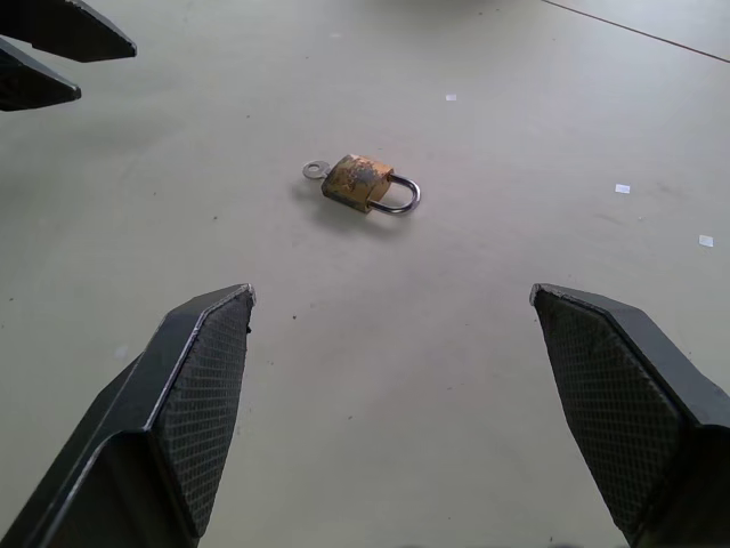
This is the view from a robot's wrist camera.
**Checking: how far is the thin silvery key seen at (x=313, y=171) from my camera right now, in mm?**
~216 millimetres.

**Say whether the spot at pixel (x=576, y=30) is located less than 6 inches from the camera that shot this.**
No.

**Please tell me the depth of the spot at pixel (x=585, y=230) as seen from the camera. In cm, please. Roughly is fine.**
~19 centimetres.

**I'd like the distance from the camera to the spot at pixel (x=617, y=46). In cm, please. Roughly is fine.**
~27 centimetres.

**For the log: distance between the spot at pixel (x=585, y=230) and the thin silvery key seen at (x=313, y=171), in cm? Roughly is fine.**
~12 centimetres.

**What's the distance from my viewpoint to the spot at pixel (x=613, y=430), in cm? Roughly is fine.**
~7 centimetres.

